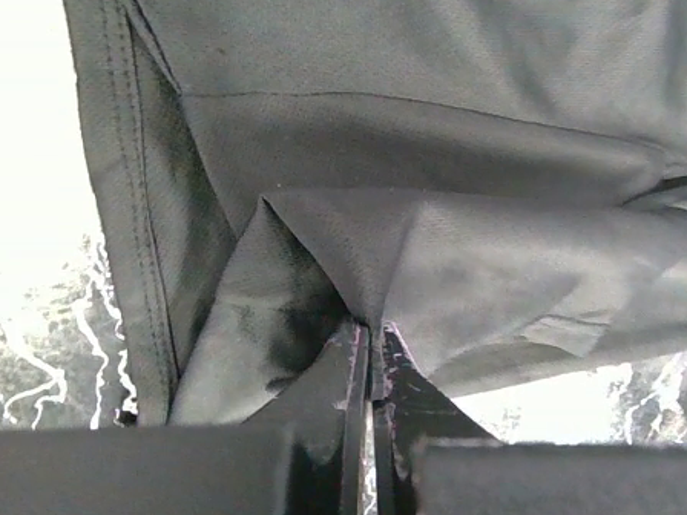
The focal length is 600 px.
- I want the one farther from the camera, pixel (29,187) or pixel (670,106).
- Pixel (670,106)
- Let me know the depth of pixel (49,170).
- 166 mm
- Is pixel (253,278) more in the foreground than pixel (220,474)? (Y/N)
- N
